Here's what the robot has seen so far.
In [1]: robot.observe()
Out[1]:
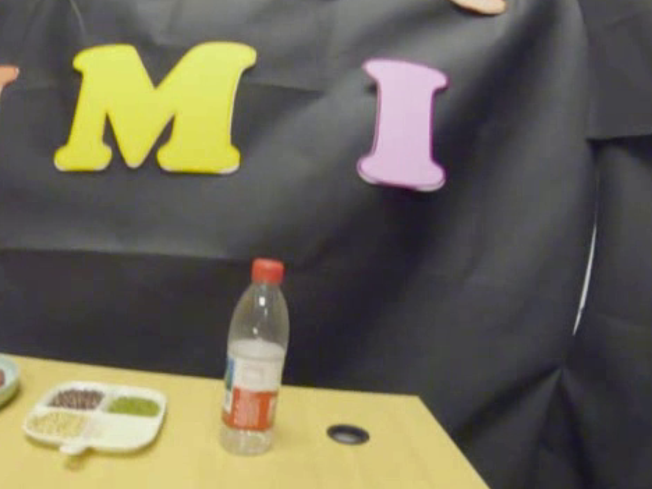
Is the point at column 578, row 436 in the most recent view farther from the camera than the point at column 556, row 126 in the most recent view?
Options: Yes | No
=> No
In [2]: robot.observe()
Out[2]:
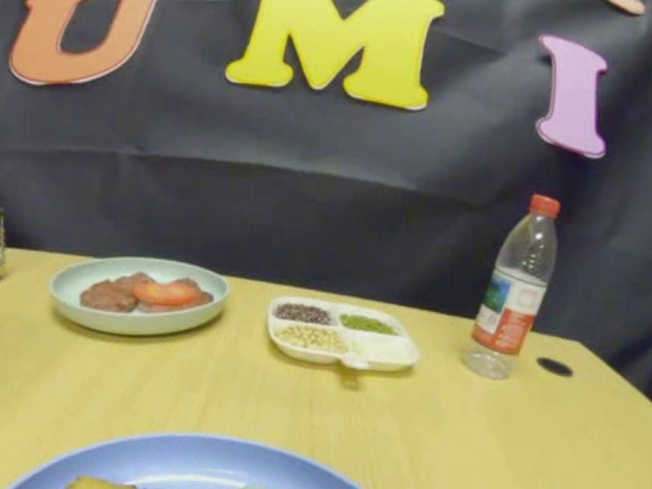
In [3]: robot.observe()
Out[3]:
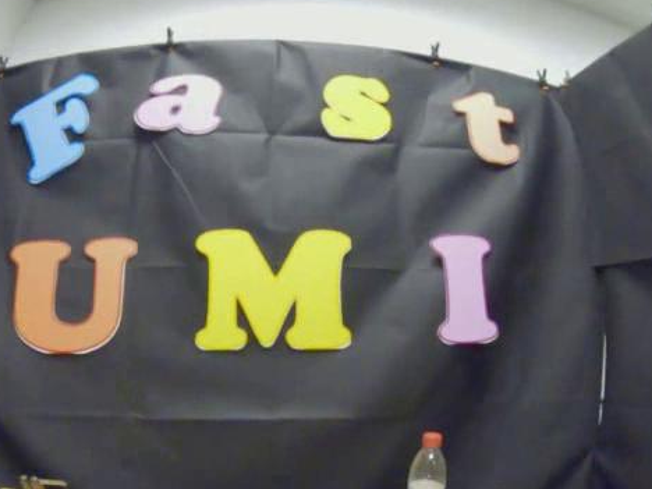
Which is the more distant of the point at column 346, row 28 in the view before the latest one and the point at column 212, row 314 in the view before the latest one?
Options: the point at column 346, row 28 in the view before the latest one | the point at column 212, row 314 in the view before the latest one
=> the point at column 346, row 28 in the view before the latest one
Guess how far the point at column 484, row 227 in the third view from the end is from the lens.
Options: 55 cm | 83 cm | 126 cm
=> 83 cm
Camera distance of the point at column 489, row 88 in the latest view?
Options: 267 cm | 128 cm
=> 128 cm
